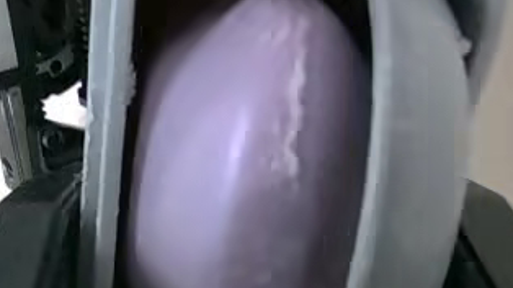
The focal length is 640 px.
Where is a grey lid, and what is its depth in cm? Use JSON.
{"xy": [404, 180], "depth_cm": 5.8}
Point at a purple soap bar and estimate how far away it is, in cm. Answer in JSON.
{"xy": [255, 102], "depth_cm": 5.8}
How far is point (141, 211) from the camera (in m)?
0.066
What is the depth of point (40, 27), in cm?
15.0
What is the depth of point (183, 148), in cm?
6.2
